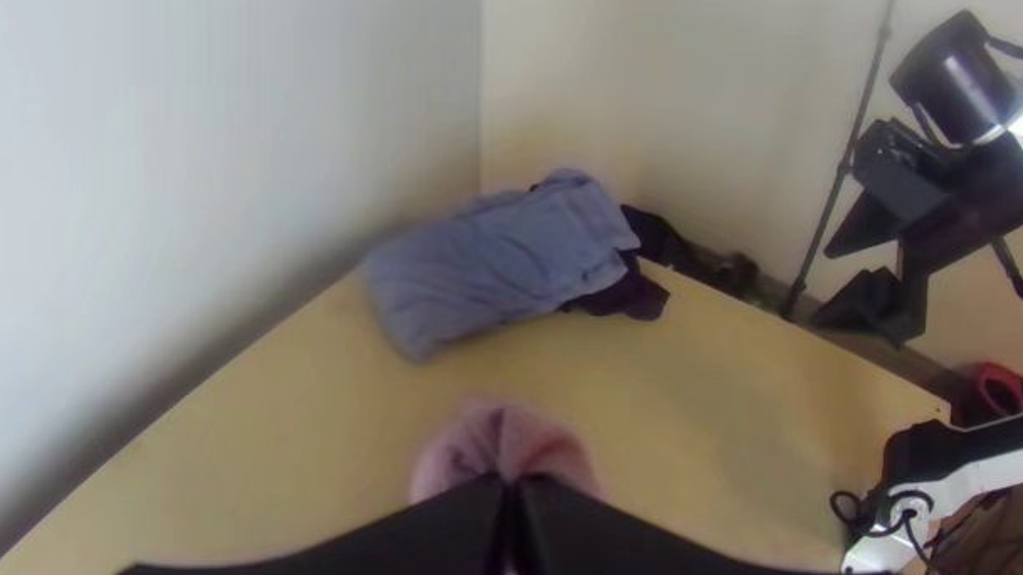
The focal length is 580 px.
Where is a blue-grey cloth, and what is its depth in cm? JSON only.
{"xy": [484, 269], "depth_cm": 65.6}
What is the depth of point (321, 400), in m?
0.569
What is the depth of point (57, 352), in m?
0.557
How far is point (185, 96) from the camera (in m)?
0.582
